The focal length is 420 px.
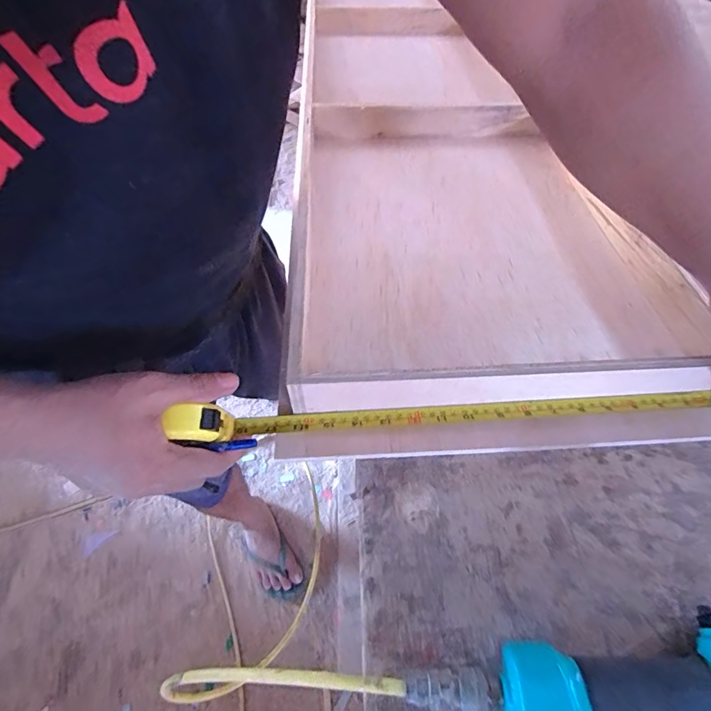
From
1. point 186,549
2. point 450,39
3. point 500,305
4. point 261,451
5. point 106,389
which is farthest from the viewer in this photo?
point 261,451

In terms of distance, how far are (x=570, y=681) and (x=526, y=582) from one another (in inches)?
2.69

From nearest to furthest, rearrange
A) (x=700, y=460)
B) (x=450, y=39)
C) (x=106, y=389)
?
1. (x=106, y=389)
2. (x=700, y=460)
3. (x=450, y=39)

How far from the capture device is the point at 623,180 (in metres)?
0.268

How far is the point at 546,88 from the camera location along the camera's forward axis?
0.258 meters

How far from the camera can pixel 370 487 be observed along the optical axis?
358mm

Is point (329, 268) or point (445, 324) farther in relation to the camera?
point (329, 268)

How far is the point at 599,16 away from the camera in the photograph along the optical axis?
222 millimetres

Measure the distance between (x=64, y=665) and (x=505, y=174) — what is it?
4.328 feet

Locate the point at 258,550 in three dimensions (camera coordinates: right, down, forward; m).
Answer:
(-0.234, 0.473, 1.037)

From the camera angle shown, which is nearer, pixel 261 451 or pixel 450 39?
pixel 450 39

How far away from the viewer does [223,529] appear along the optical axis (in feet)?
3.649

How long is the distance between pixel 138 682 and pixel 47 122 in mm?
1131

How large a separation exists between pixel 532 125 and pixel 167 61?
662 millimetres

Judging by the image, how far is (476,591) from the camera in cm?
31.1

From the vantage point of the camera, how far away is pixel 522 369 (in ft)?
1.151

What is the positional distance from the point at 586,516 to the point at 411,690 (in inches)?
7.39

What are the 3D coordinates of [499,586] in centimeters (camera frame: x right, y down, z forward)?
(10.8, 17.2, 31.2)

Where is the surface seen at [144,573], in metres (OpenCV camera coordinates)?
(-0.514, 0.531, 1.055)

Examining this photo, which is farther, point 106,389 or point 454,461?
point 454,461

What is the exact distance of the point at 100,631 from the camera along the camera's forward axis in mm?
987

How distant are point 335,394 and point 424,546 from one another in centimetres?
14.1

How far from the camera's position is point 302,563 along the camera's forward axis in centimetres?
103.6
